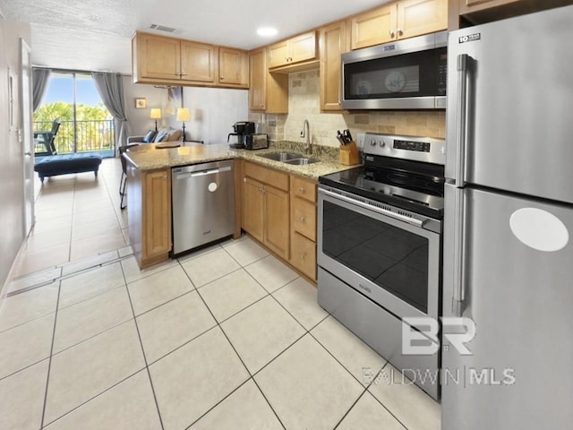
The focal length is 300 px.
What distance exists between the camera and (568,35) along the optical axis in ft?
2.65

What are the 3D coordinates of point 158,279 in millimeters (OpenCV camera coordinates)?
(-1103, 549, 2584)

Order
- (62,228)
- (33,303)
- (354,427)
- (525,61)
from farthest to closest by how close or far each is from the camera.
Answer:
(62,228), (33,303), (354,427), (525,61)

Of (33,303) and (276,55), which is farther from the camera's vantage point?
(276,55)

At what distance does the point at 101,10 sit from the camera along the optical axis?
7.61ft

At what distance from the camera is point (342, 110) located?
2393 mm

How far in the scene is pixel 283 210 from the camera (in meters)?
2.63

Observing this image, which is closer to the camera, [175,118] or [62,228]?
[62,228]

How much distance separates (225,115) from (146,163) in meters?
2.86

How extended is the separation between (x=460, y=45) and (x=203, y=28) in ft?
8.07

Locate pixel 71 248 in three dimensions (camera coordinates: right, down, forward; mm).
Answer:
(-2250, 351, 3146)

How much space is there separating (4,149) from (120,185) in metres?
3.23

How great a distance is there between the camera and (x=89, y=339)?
6.14 ft

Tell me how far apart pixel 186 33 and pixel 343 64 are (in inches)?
65.8

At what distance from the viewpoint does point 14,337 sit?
1873mm

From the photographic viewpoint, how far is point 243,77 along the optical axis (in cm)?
357

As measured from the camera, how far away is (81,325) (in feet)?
6.54

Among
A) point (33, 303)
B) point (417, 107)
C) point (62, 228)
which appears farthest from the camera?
point (62, 228)

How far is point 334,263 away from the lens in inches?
78.3

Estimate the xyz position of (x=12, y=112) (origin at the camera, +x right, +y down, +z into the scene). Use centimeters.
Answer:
(-243, -91, 268)

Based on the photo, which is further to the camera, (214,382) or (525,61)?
(214,382)

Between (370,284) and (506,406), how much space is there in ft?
2.58

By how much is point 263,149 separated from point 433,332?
2.68m
